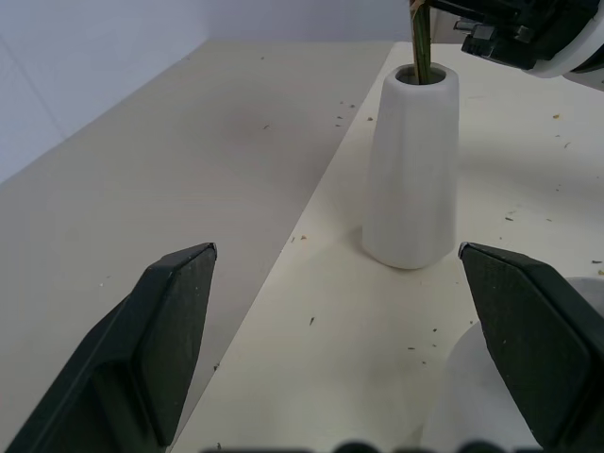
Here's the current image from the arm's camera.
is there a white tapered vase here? yes
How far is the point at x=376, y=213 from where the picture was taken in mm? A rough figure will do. 274 millimetres
